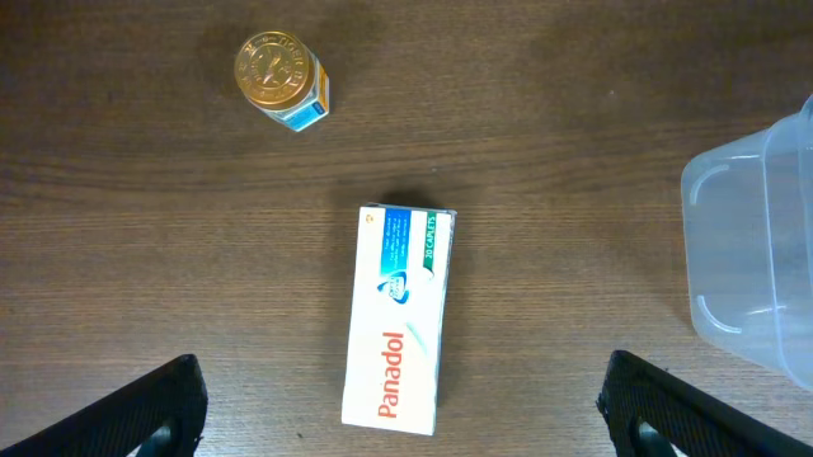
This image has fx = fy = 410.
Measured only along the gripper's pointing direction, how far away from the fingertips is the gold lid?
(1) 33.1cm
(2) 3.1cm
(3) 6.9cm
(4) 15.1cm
4

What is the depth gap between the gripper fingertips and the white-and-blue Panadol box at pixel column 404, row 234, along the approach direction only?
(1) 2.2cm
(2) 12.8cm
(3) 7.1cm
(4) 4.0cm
2

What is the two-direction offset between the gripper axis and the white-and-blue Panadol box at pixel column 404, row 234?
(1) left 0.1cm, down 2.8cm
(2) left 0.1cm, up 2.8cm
1

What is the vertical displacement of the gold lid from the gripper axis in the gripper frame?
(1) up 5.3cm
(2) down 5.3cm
1

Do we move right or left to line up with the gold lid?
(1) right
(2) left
2

